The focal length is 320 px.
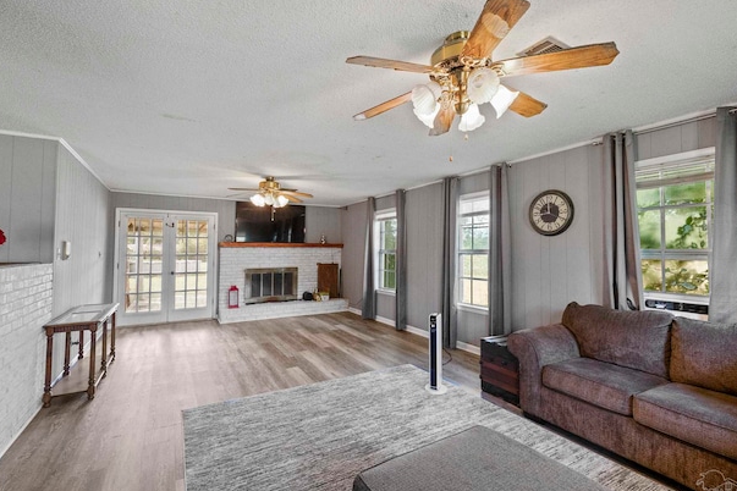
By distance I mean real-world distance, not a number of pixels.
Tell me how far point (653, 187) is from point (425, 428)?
283cm

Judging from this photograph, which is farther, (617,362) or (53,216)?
(53,216)

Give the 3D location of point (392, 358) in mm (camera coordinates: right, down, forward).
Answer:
(306, 1394, 3951)

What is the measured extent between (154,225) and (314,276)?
10.5 ft

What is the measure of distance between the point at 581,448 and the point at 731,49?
8.06 feet

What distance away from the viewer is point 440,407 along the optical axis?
2.51m

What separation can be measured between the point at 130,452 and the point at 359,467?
62.0 inches

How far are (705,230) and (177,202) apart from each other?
7347mm

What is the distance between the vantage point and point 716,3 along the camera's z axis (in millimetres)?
1401

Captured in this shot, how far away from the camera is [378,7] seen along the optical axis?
4.75ft

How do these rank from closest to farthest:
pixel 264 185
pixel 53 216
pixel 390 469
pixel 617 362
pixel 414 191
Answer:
1. pixel 390 469
2. pixel 617 362
3. pixel 53 216
4. pixel 264 185
5. pixel 414 191

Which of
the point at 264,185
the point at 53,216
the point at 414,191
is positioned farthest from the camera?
the point at 414,191

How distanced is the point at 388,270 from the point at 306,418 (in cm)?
416

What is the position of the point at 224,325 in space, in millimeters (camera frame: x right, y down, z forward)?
(-2573, 1441, 5824)

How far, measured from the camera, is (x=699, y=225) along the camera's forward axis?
258 cm

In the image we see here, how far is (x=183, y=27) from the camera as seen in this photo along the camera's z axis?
158cm

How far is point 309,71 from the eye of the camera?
1.96 m

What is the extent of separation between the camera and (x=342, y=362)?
3.81m

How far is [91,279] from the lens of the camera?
15.1 feet

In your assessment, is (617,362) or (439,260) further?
(439,260)

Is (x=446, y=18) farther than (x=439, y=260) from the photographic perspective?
No

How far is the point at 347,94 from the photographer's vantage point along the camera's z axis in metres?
2.24

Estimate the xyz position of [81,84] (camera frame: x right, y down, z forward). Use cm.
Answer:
(-186, -104, 215)
